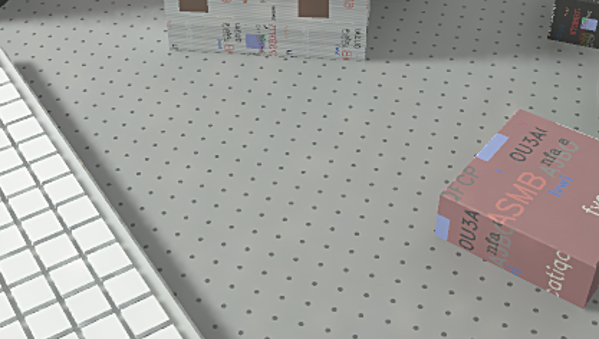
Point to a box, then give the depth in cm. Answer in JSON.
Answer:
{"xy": [549, 204], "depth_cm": 42.6}

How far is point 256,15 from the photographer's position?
0.543 meters

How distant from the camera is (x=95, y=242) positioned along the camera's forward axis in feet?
1.383

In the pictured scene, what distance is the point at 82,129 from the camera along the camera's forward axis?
50.9 centimetres

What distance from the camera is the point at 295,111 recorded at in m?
0.522

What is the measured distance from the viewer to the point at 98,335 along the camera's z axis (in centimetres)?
38.1

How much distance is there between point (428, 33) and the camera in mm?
580

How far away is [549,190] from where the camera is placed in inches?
17.03

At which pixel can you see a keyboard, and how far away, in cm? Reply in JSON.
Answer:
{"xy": [12, 293], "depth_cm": 40.0}
